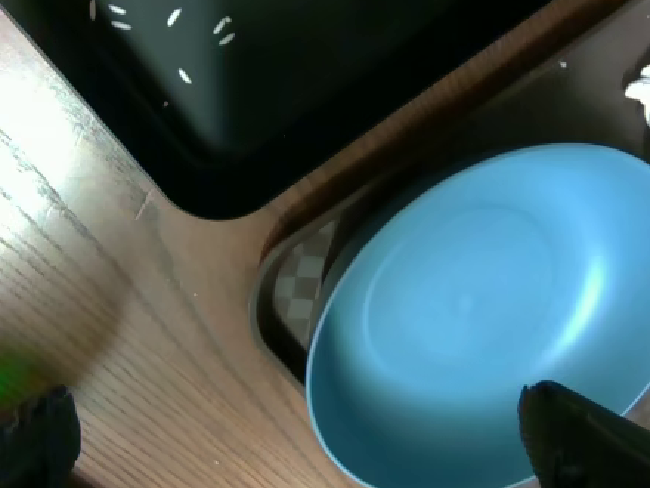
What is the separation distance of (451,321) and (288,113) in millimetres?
151

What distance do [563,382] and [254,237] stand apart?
20.4 cm

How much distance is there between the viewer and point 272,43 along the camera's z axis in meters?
0.194

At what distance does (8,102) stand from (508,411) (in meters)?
0.307

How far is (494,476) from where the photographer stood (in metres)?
0.279

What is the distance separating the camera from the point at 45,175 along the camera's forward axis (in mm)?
193

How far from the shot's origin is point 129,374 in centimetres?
24.5

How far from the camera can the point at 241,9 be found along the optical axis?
0.186 metres

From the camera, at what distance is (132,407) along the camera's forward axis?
0.254 m

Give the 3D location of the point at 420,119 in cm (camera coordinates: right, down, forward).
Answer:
(4.4, -5.9, 22.8)

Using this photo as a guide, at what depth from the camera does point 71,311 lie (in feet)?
0.727

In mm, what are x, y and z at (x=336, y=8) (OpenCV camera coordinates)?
(4, -96, 195)

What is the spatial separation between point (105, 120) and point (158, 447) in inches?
7.76

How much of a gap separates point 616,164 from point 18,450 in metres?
0.231

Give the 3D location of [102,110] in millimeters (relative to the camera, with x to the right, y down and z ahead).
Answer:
(-77, -46, 160)

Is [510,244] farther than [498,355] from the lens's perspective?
No

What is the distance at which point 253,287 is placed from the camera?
0.765 ft

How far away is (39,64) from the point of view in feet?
0.579

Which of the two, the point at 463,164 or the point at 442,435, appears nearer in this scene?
the point at 463,164

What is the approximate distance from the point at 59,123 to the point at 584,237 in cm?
26.4

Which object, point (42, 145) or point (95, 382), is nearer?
point (42, 145)

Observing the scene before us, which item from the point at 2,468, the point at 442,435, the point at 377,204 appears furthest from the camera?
the point at 442,435

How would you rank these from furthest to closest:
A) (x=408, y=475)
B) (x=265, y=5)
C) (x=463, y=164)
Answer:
(x=408, y=475) → (x=463, y=164) → (x=265, y=5)
